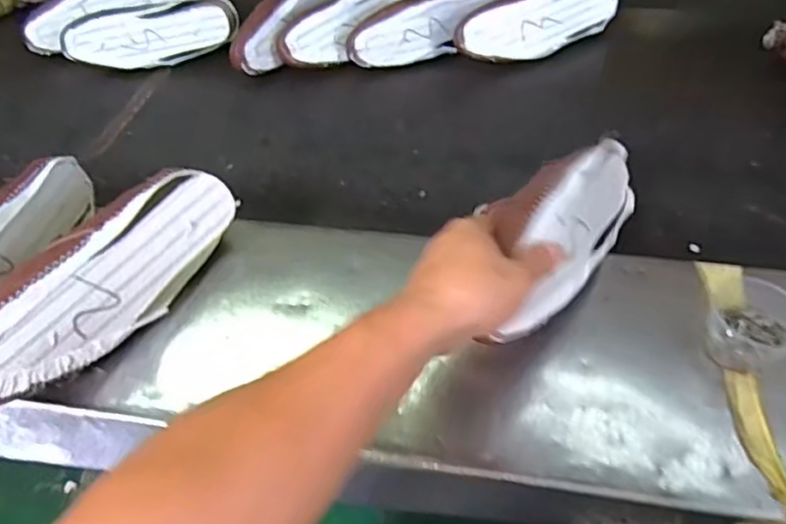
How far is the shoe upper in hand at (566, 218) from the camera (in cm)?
49.4
